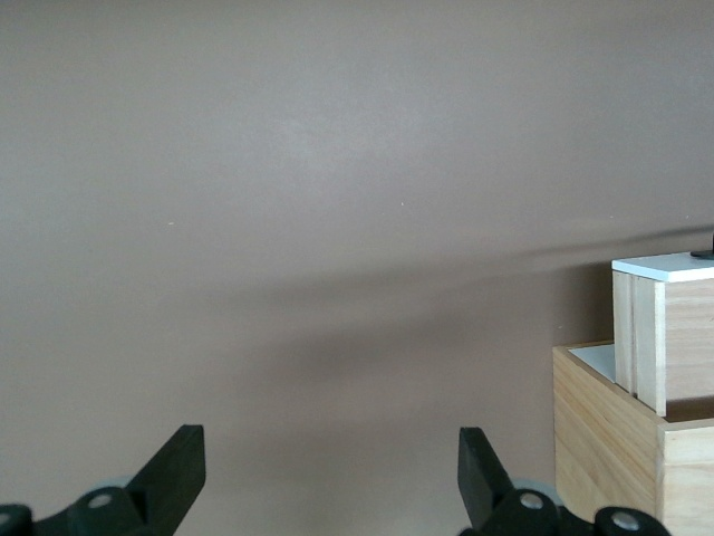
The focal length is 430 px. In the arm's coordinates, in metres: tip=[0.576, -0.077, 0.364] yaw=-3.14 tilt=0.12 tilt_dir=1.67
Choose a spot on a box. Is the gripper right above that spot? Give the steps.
Box: at (663, 293)
Going straight down, the gripper lands at: (348, 262)
Offset right in the picture ≈ 0.274 m
Offset up in the picture ≈ -0.002 m
Picture right, in the arm's axes = (cos(yaw), sin(yaw)) = (cos(-3.14), sin(-3.14)) = (-1.000, -0.002)
Picture up, in the arm's axes = (-sin(yaw), cos(yaw)) = (0.002, -1.000)
Move = offset right · picture right + offset up · picture up = 0.274 · (-1.000, -0.002) + (-0.002) · (0.002, -1.000) = (-0.274, 0.001) m
Target = tip + move = (0.576, -0.077) + (-0.274, 0.001) = (0.302, -0.076) m
Length of the move = √((-0.274)² + 0.001²) = 0.274 m
Lined up (within 0.02 m)? 0.274 ≥ 0.02, so no
